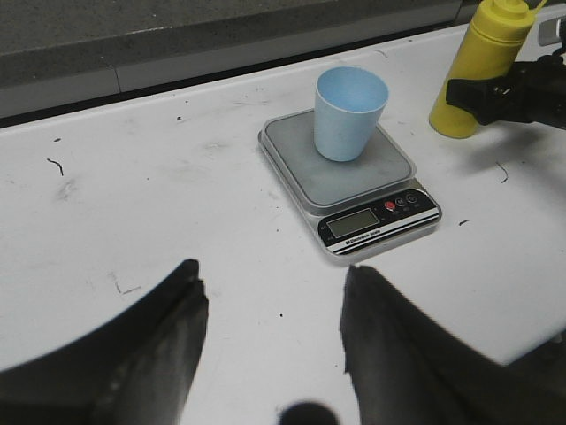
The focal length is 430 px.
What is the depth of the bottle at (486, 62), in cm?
49.6
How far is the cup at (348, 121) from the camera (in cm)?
45.8
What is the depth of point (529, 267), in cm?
46.3
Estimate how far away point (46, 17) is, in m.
0.526
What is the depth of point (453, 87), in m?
0.501
